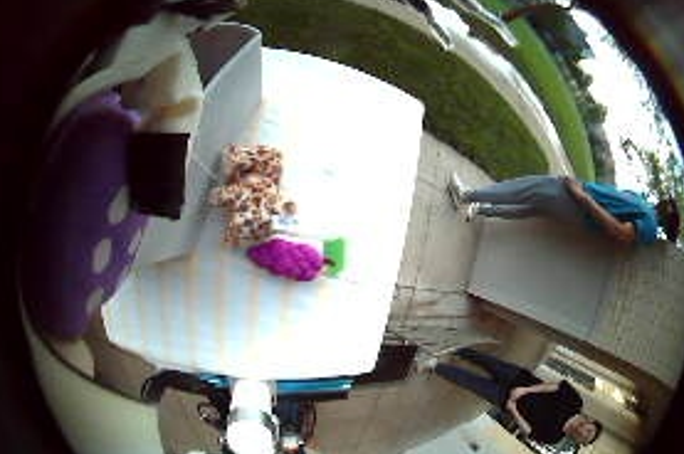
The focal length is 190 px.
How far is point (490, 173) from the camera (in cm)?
149.2
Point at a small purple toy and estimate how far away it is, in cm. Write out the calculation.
Location: (297, 262)
Endpoints: (250, 249), (322, 267)
Size in pixels = √((322 − 250)² + (267 − 249)²) = 74 px
Real size ≈ 11.8 cm
Depth = focal length × real size ÷ size in pixels = 190 × 11.8 ÷ 74 = 30.3 cm
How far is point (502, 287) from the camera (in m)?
1.281
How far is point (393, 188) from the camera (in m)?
0.379
